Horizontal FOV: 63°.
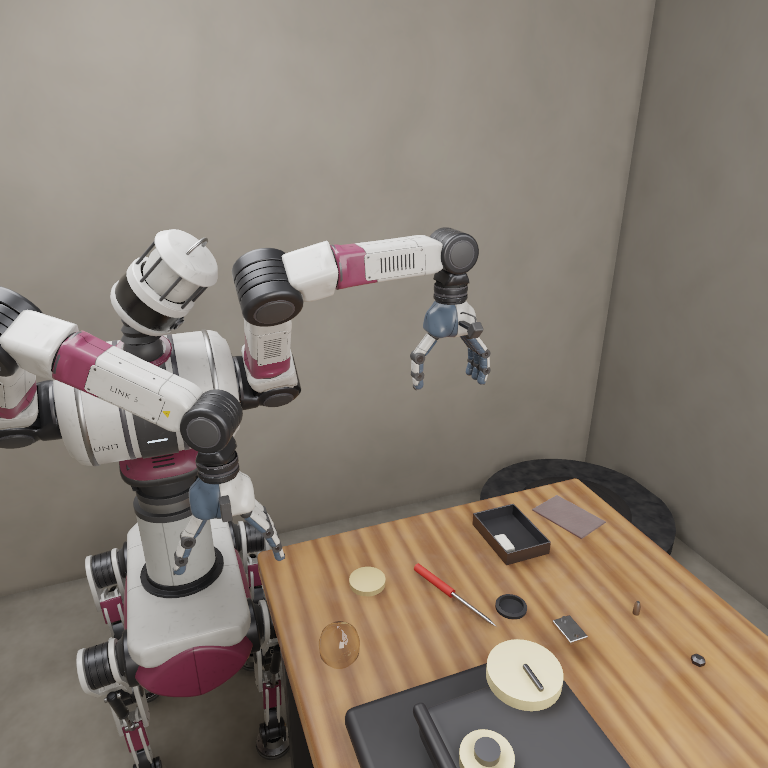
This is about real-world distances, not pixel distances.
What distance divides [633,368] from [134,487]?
80.61 inches

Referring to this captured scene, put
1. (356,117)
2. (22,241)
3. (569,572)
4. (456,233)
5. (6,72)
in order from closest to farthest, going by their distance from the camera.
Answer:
1. (456,233)
2. (569,572)
3. (6,72)
4. (22,241)
5. (356,117)

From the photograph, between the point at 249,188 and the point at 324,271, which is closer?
the point at 324,271

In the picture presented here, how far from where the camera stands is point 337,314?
2.260 m

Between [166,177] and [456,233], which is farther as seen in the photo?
[166,177]

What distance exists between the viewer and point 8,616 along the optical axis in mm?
2132

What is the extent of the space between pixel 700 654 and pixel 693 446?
1517 mm

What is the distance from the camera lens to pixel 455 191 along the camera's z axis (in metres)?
2.239

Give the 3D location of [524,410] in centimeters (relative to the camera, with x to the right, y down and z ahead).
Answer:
(62.4, 11.8, 275.6)

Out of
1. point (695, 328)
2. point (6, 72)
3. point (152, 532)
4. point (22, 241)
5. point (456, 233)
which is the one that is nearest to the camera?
point (456, 233)

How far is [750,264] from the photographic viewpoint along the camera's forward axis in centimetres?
203.0

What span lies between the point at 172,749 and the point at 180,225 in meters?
1.520

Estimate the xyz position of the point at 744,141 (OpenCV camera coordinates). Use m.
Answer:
(1.154, -0.776, 1.986)

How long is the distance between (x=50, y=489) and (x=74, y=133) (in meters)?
1.166

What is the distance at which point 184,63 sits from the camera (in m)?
1.789

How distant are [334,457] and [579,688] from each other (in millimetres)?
1624

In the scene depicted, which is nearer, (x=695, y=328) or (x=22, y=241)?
(x=22, y=241)

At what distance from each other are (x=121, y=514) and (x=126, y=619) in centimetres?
84.9

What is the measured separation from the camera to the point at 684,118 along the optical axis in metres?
2.188

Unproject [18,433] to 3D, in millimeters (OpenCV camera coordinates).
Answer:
(-649, 88, 1102)

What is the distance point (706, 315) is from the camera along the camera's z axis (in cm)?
222.3

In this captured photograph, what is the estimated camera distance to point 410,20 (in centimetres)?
196.2

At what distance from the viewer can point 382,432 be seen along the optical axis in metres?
2.530
